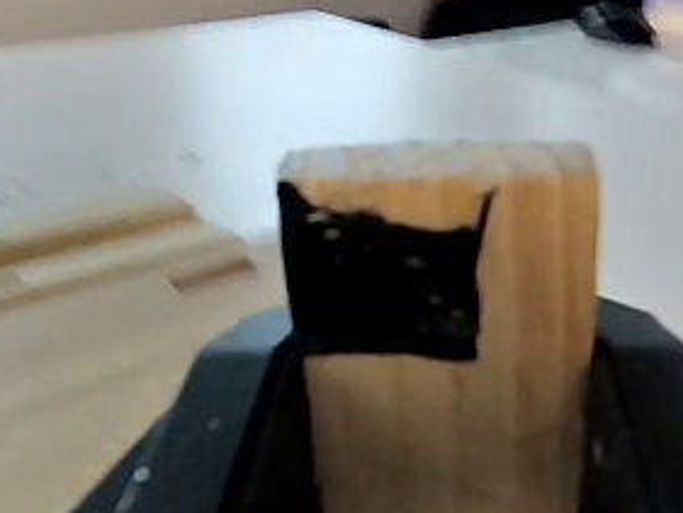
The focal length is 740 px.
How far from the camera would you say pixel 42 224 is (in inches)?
15.88

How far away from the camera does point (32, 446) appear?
246 mm

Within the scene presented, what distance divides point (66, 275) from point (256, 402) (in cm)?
30.2

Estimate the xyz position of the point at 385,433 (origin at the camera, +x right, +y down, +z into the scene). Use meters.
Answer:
(0.005, 0.019, 0.077)

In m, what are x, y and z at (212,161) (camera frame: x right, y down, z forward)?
(-0.088, -0.066, 0.541)

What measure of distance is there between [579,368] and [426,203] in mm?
23

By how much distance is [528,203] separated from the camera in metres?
0.066

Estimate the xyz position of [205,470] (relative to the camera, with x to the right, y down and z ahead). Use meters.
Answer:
(-0.011, 0.018, 0.064)

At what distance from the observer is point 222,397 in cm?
7.1

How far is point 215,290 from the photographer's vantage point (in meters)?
0.325

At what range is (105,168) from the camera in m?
0.537

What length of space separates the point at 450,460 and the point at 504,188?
0.030 metres

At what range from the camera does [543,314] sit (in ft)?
0.229

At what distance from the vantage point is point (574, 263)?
0.222 feet

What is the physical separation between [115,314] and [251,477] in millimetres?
264

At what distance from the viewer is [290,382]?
0.245ft
